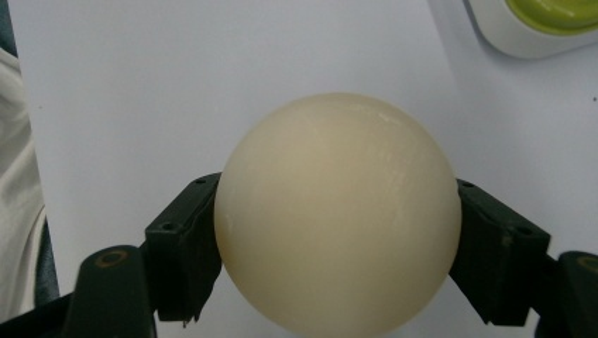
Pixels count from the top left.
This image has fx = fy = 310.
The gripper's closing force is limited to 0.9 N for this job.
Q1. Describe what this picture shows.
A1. A cream-white ball sits between two black gripper fingers over a white surface, with part of a white and green object at the top right and some fabric at the left edge.

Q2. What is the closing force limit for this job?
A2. 0.9 N

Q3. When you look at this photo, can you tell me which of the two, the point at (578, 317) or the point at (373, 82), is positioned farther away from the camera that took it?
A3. the point at (373, 82)

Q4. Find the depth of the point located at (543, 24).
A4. 114 mm

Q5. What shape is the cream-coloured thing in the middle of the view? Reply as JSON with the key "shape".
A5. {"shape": "round"}

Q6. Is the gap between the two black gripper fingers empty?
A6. No, there is a cream-coloured object between the fingers.

